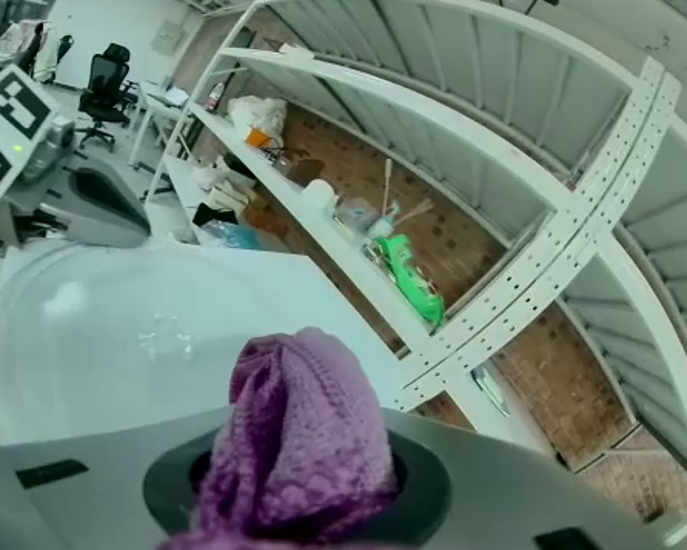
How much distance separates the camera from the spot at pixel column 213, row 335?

17.5cm

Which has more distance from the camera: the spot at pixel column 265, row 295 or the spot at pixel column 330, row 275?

the spot at pixel column 330, row 275

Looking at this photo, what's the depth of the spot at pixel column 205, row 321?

17.9cm

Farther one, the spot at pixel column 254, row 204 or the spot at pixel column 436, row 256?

the spot at pixel column 254, row 204

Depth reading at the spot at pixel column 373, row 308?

127.2cm

